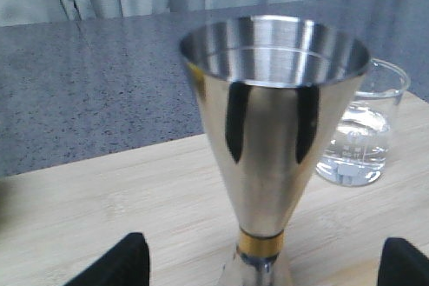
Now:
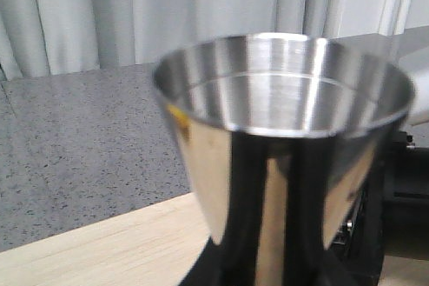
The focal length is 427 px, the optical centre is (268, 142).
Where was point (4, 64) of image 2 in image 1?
[79, 4]
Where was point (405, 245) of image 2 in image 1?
moved
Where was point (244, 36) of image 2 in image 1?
moved
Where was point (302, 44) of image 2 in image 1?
moved
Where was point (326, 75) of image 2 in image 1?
moved
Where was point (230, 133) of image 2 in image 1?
moved
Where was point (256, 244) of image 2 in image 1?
on the gripper
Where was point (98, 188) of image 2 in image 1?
[174, 115]
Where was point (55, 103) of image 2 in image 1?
[128, 40]
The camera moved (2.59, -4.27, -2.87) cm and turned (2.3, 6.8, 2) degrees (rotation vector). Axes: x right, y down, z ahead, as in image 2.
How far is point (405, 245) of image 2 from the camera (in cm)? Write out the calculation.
Same point in image 1: it moved, so can't triangulate
Depth: about 22.5 cm
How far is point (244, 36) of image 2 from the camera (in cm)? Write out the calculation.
Same point in image 1: it moved, so can't triangulate
Depth: about 10.2 cm
